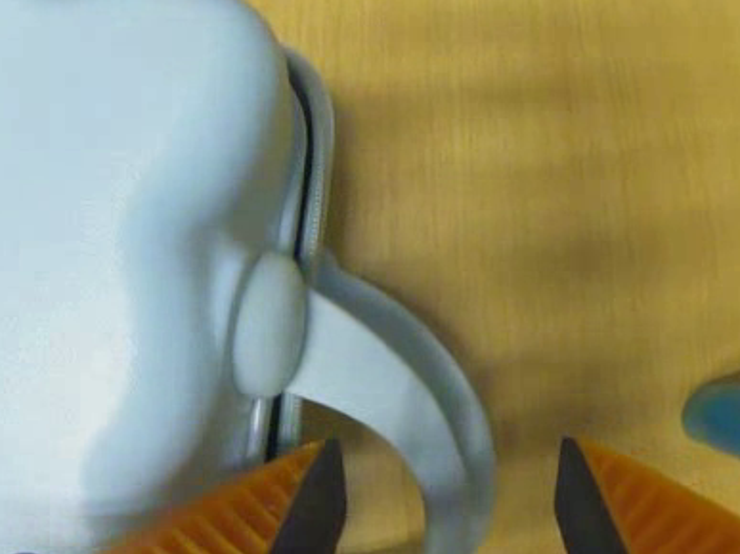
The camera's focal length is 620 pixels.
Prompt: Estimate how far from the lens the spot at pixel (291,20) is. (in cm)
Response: Roughly 27.5 centimeters.

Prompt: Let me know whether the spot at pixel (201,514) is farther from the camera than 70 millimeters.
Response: Yes

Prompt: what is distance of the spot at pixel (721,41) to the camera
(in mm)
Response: Close to 274 millimeters.

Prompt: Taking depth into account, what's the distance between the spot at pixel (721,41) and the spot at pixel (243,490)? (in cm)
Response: Close to 33.4 centimeters.

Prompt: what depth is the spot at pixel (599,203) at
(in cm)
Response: The spot at pixel (599,203) sits about 27.3 centimeters away.

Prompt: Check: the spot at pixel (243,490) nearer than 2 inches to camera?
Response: No

